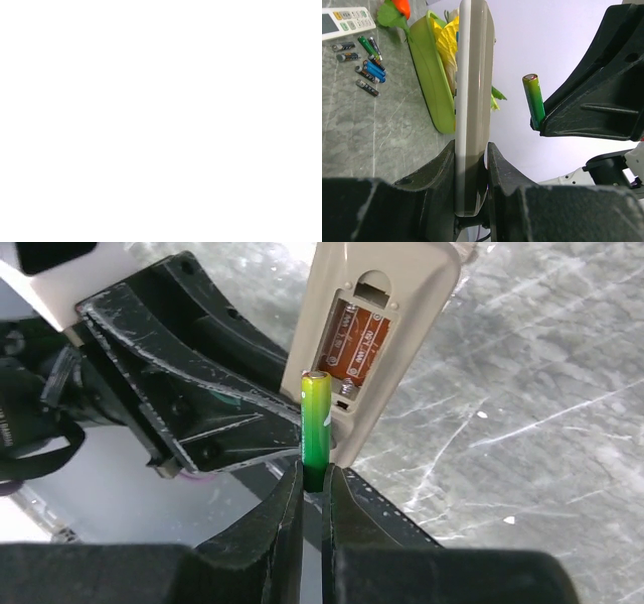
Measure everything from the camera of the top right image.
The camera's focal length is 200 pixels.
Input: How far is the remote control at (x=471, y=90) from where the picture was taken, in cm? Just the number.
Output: 10.9
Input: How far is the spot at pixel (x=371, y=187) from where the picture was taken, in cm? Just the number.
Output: 3.5
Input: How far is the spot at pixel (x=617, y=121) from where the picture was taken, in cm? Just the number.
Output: 15.8
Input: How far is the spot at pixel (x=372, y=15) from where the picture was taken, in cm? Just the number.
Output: 38.8
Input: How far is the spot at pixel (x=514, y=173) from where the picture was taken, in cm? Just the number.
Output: 8.7
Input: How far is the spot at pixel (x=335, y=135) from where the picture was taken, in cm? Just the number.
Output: 24.1
